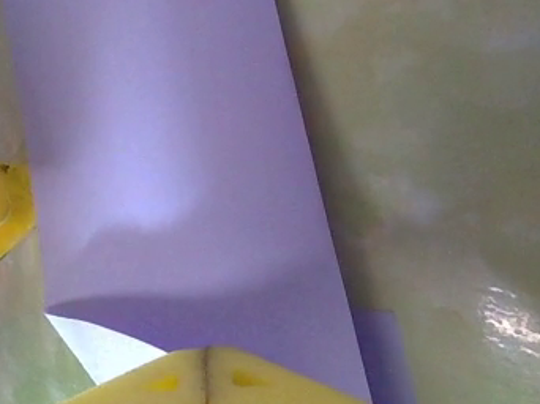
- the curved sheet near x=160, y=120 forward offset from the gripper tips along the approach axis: 6.1cm
